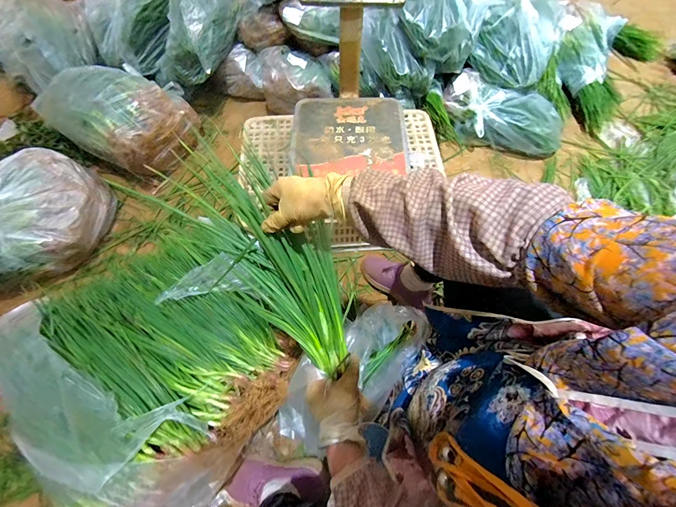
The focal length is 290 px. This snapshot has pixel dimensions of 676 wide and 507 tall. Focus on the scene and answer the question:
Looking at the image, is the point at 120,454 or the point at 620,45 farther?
the point at 620,45

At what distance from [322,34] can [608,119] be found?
3.576 feet

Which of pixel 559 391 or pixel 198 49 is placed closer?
pixel 559 391

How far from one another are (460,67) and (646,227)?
1056mm

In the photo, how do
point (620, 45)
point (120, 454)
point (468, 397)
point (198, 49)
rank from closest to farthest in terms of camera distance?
point (468, 397) → point (120, 454) → point (198, 49) → point (620, 45)

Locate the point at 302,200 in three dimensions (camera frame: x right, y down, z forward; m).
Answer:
(-0.043, -0.065, 0.356)

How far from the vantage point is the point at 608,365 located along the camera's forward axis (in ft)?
0.668

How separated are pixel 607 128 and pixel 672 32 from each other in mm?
936

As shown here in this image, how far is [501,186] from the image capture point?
0.972ft

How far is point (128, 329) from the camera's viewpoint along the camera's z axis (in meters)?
0.544

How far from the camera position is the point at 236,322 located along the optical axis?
0.654 m

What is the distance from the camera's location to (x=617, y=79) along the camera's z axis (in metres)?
1.158

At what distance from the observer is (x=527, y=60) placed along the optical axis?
3.200ft

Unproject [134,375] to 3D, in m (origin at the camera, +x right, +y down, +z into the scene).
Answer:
(-0.350, 0.210, 0.503)

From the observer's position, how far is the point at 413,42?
91.3 cm

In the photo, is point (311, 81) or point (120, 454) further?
point (311, 81)

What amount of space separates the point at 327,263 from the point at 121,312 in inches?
17.32

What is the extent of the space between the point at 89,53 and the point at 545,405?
162.6cm

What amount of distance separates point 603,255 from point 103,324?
27.92 inches

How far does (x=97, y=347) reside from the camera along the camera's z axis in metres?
0.513

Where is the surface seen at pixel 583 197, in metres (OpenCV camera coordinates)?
(0.834, -0.191, 0.994)

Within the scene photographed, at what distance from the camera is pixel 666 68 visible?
3.806 ft

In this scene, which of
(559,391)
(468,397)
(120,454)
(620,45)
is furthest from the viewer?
(620,45)
